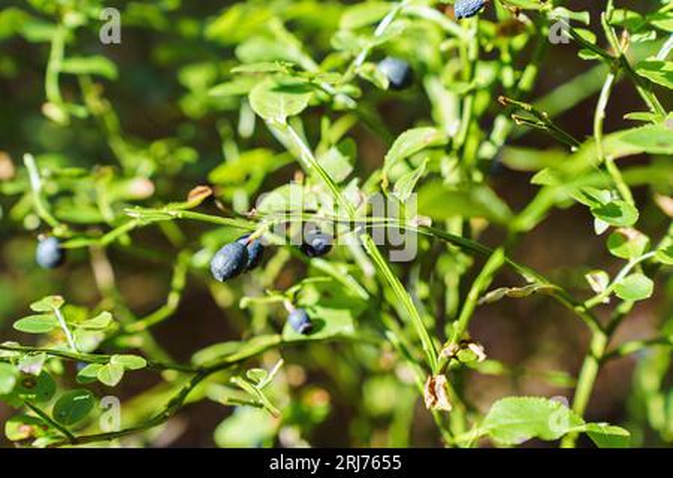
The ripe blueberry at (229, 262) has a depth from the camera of 24.7 centimetres.
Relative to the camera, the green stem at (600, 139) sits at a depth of 25.9 centimetres.
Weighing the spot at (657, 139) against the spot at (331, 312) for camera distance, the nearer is the spot at (657, 139).
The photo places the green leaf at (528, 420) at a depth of 25.1 centimetres.
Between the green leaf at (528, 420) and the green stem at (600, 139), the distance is 5.9 centimetres.
